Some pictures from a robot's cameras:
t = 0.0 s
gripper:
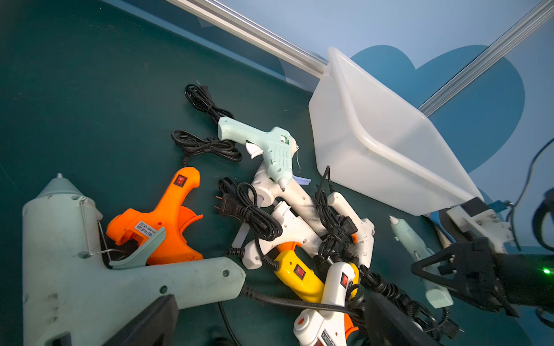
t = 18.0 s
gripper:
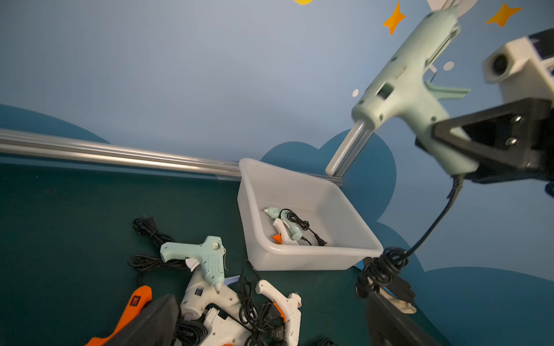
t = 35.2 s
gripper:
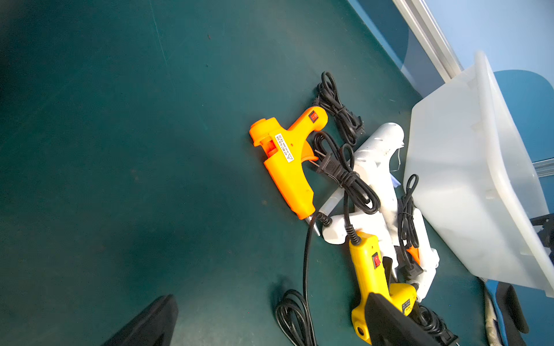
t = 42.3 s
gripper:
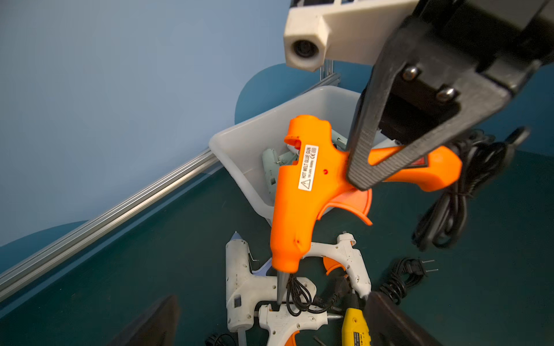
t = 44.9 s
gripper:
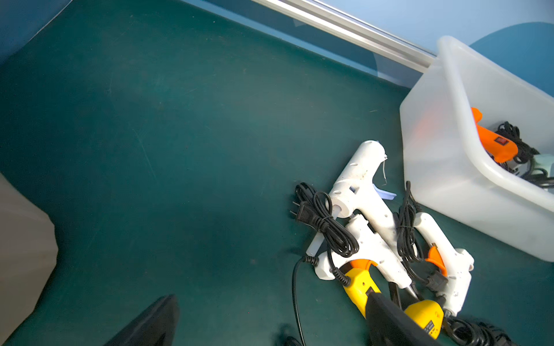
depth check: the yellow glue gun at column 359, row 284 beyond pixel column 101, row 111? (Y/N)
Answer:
N
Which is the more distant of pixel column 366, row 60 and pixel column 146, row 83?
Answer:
pixel column 366, row 60
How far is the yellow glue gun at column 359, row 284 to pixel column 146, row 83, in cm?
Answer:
36.1
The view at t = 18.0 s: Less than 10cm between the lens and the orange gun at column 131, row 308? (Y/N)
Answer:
N
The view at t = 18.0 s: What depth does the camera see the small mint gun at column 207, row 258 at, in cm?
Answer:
34.4
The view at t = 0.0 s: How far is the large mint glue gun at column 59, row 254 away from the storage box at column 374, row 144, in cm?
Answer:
33.4
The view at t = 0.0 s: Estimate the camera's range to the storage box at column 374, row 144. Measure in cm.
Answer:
27.1
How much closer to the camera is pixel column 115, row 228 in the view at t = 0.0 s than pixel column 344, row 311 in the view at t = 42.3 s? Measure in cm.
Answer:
10.8
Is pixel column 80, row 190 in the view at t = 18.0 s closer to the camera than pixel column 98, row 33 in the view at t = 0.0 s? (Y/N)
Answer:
N
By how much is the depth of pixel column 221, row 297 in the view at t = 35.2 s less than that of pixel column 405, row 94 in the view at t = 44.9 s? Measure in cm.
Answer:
30.2
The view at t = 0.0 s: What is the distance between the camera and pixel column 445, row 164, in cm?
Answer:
47.0
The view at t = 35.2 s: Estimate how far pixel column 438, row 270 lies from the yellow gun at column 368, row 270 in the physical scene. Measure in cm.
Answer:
25.6
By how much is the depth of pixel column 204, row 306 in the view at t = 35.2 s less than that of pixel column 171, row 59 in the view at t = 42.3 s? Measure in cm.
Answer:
25.3
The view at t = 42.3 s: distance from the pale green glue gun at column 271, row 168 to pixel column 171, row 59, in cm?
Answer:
29.1
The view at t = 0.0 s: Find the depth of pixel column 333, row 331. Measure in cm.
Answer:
18.6
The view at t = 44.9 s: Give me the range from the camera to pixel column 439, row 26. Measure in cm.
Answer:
38.2
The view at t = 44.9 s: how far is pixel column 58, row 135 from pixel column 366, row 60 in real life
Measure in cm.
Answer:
52.8
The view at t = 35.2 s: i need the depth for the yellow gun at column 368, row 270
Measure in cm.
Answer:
19.8
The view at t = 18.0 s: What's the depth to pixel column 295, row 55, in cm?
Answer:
49.5
